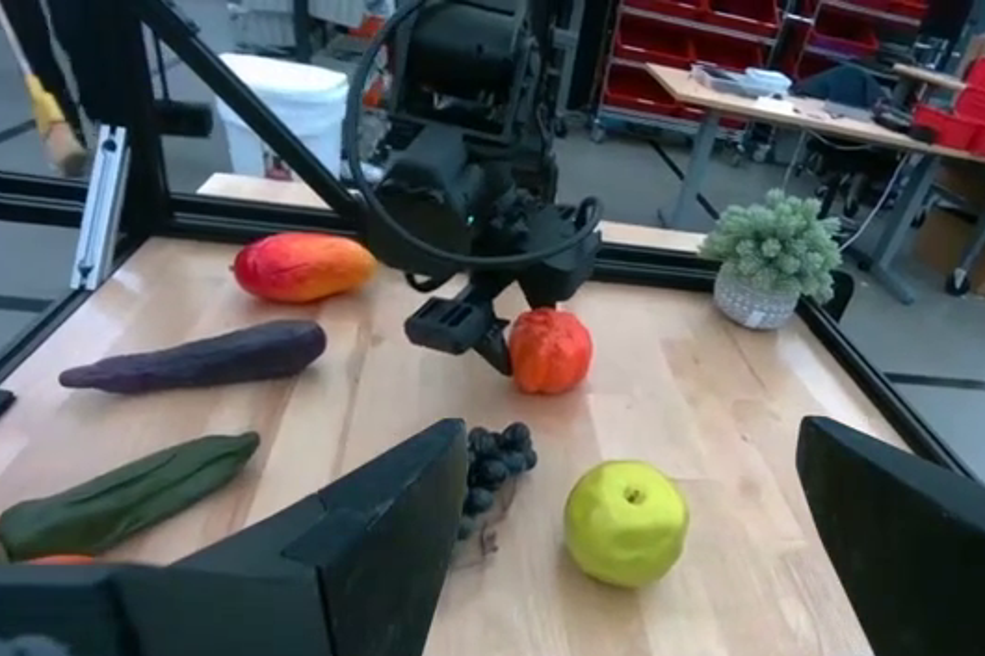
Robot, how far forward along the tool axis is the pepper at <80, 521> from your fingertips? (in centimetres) 15.8 centimetres forward.
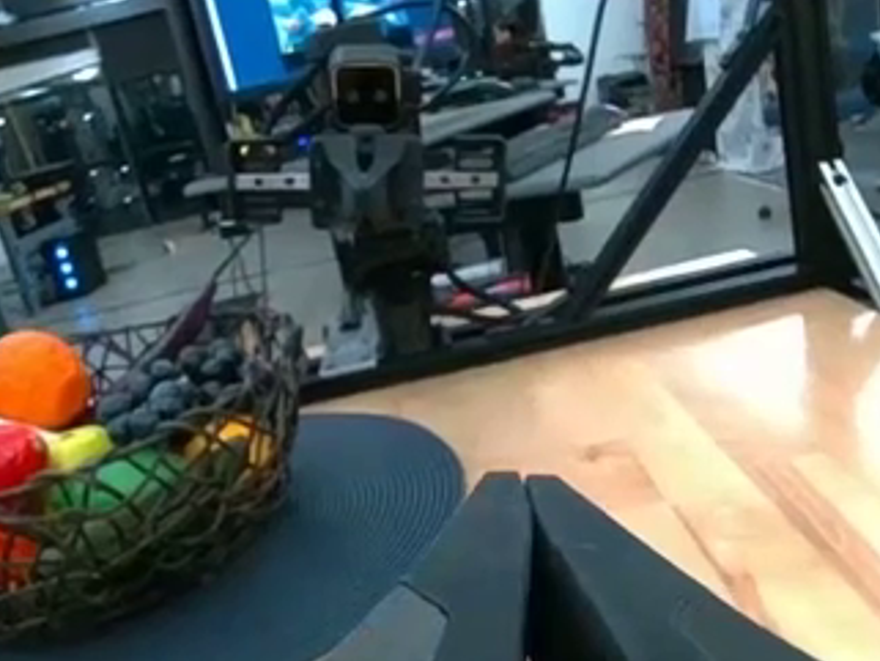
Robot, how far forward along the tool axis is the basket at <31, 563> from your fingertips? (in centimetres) 26.7 centimetres forward.
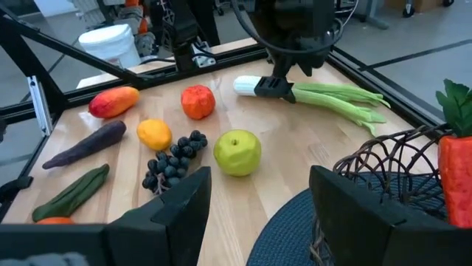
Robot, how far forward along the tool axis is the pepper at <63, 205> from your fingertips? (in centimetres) 20.9 centimetres forward.
